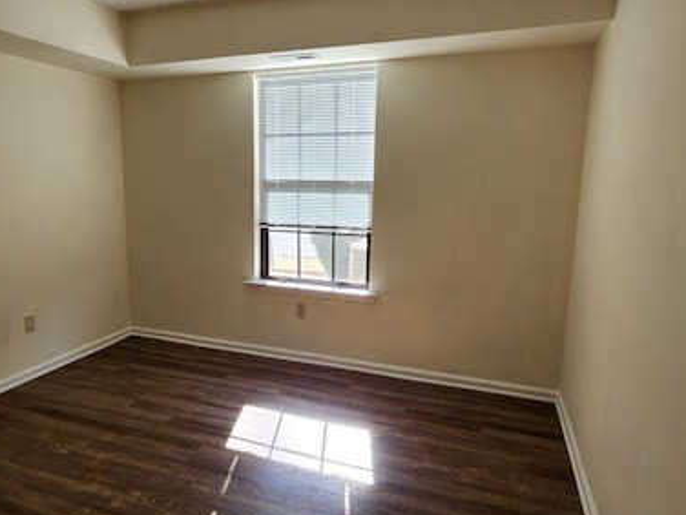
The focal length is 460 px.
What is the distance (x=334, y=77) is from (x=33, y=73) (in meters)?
1.99

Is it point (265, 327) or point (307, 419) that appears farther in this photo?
point (265, 327)

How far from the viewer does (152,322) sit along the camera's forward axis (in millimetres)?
3868

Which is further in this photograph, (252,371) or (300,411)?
(252,371)

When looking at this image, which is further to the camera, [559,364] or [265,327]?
[265,327]

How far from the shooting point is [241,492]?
6.63 ft

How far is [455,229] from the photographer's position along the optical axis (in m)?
3.05

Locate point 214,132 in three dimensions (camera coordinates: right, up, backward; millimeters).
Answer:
(-995, 955, -3401)

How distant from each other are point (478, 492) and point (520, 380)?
3.72ft

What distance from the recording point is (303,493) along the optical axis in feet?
6.68

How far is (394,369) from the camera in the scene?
10.8 feet

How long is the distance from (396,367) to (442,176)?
136cm

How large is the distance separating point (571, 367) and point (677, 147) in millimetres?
1658

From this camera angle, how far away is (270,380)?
3.14 m

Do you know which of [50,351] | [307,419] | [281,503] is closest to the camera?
[281,503]

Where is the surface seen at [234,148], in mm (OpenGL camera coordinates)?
(-835, 822, -3386)

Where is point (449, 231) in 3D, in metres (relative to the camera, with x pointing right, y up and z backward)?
(0.68, 0.17, -3.06)

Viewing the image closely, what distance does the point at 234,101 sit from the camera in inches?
131

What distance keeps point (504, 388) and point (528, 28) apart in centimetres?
214

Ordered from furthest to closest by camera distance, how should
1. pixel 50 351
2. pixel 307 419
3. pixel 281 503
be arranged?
pixel 50 351 > pixel 307 419 > pixel 281 503

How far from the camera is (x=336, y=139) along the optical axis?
321 cm

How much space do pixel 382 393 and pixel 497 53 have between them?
2212mm

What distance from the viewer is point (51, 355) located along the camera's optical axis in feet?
10.4
